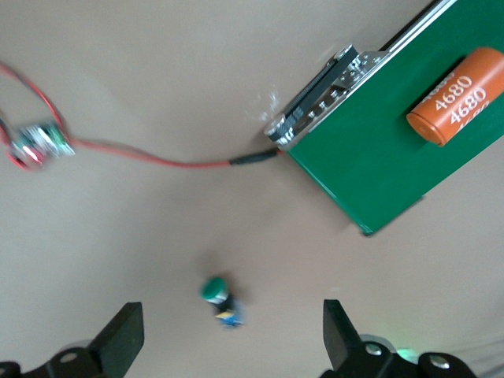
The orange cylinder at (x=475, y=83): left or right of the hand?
Right, judging by the image.

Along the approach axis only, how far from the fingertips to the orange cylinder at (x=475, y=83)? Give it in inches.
About 4.8 inches.

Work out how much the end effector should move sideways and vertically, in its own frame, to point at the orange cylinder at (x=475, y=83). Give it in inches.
Move the gripper 8.2 inches to the right and 5.9 inches up.

